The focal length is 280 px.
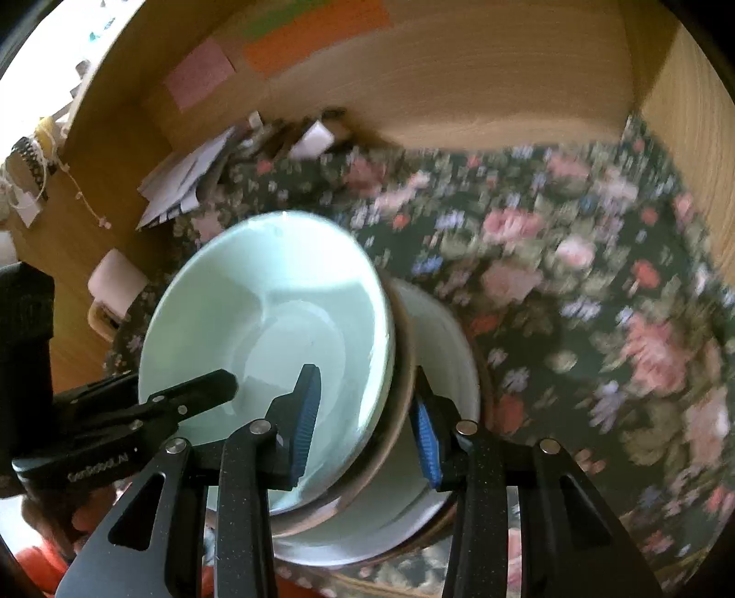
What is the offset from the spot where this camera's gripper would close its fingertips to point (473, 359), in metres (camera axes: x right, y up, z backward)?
(0.059, 0.008, -0.010)

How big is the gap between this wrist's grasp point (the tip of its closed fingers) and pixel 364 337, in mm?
23

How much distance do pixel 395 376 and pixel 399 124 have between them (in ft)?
1.209

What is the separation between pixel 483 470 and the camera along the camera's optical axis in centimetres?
5.9

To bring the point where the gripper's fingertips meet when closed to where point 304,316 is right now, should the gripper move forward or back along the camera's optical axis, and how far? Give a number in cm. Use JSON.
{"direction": "forward", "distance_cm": 3.1}

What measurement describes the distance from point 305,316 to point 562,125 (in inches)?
15.76

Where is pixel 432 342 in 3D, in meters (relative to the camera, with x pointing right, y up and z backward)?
(0.041, -0.021, -0.154)

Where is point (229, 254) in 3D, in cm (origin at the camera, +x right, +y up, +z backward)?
(-7.9, 3.1, -15.9)

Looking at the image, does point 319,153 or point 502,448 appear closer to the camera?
point 502,448

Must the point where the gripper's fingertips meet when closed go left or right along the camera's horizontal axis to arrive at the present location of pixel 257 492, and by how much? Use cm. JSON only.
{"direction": "left", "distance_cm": 2.5}

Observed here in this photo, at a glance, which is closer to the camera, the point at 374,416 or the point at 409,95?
the point at 374,416

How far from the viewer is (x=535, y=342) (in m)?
0.152

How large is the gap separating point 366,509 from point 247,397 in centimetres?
9.0

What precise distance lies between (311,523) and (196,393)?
89 mm

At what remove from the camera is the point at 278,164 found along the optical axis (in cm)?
30.8

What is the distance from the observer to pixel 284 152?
0.322m

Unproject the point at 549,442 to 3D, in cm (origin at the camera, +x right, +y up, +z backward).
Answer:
(5.7, -4.2, -6.5)

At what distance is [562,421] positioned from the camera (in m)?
0.115

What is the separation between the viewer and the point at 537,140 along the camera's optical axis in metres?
0.284

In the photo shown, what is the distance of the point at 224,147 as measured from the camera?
298 millimetres

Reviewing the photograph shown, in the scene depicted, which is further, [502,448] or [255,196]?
[255,196]

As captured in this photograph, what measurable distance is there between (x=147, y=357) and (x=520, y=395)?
21.7cm

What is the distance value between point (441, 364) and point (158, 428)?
145 millimetres

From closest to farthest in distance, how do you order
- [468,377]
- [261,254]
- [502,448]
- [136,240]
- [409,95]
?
1. [502,448]
2. [468,377]
3. [261,254]
4. [409,95]
5. [136,240]

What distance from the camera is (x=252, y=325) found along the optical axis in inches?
6.78

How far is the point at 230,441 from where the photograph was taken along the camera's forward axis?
6.8cm

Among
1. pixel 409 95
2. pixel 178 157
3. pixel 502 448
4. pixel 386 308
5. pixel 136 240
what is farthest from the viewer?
pixel 178 157
